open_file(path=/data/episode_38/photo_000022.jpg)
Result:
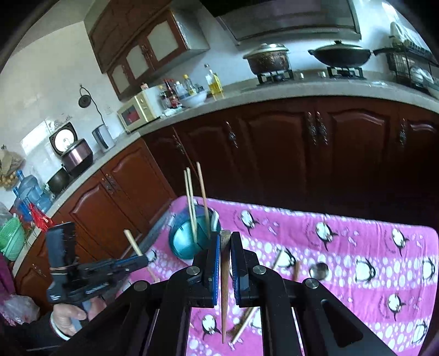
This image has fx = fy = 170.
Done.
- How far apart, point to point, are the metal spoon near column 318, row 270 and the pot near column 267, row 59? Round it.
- 87 cm
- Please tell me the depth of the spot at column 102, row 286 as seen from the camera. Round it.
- 14 cm
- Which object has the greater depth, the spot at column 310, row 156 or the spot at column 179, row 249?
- the spot at column 310, row 156
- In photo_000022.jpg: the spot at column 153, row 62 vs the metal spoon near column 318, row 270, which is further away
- the spot at column 153, row 62
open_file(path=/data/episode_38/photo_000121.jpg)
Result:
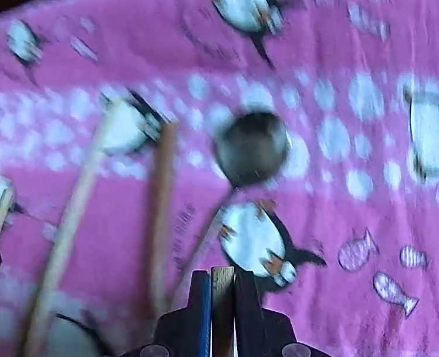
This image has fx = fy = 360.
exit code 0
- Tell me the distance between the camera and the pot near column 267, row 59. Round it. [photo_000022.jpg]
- 60 cm
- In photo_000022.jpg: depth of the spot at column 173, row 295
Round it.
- 6 cm
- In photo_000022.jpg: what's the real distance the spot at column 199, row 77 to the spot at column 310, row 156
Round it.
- 112 cm
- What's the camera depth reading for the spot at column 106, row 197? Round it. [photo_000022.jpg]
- 99 cm
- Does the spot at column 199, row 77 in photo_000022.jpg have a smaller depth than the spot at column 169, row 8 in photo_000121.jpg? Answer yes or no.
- no
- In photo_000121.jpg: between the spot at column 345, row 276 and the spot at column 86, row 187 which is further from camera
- the spot at column 86, row 187
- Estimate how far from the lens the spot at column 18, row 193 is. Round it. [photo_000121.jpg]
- 23 cm
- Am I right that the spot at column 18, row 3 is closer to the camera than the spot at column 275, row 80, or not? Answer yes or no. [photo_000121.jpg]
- no
